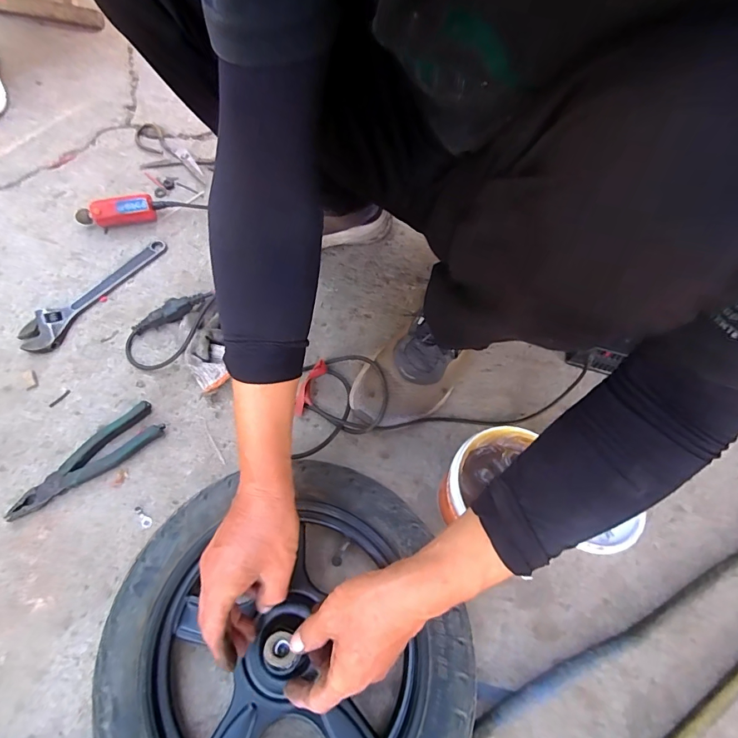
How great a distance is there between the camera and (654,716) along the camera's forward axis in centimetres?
44.1

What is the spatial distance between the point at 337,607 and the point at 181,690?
0.236 metres

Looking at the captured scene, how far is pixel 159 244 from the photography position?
2.108ft

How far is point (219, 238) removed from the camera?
0.318 meters

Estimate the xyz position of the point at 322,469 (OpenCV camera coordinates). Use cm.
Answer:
(-5.4, 11.3, 46.4)

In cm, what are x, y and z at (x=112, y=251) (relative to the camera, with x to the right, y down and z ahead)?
(-40.9, -18.6, 63.1)

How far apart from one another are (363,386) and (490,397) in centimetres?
18.4

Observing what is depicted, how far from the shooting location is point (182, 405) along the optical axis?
0.542 metres

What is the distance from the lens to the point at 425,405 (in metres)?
0.529

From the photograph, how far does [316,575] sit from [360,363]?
0.272m

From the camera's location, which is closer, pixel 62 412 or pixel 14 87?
pixel 62 412

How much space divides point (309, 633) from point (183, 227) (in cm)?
62.7

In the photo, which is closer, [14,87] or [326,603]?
[326,603]

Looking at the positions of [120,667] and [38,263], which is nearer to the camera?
[120,667]

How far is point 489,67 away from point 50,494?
0.591m

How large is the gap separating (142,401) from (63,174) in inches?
18.31

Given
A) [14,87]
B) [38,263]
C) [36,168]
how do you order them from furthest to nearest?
[14,87] → [36,168] → [38,263]

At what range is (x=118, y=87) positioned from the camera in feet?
2.636

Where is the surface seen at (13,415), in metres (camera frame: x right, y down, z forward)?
(-0.458, 0.060, 0.508)

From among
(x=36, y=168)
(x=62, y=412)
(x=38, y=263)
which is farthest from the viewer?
(x=36, y=168)

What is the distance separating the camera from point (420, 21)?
0.239 m

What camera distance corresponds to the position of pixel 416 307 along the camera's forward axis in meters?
0.651

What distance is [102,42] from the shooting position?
33.82 inches
